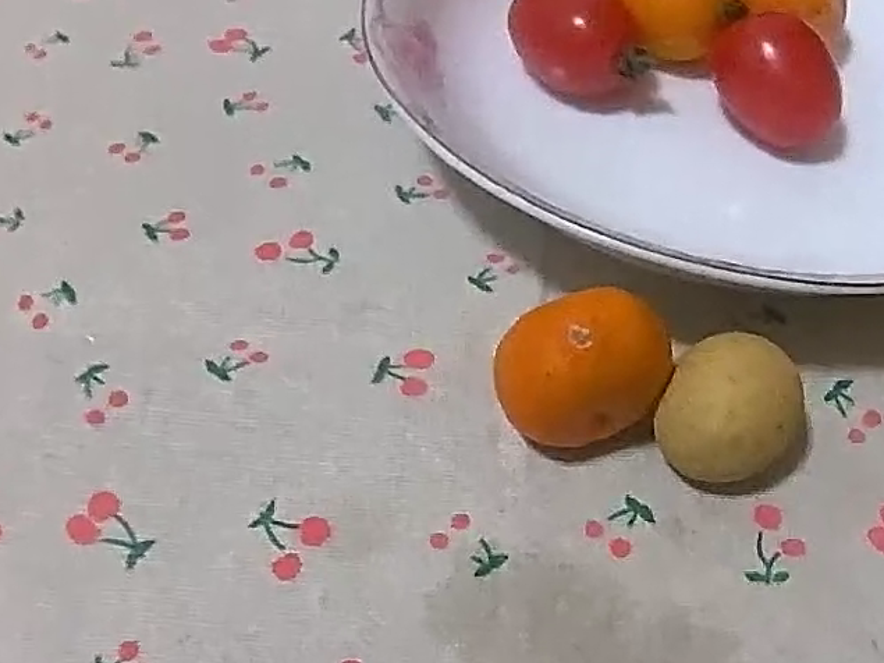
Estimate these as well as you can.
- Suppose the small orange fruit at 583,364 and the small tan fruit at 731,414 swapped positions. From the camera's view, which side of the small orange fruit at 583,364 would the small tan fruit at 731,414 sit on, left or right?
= left
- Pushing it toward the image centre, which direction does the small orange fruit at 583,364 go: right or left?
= left
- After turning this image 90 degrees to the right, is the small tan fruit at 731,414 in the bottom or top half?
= bottom
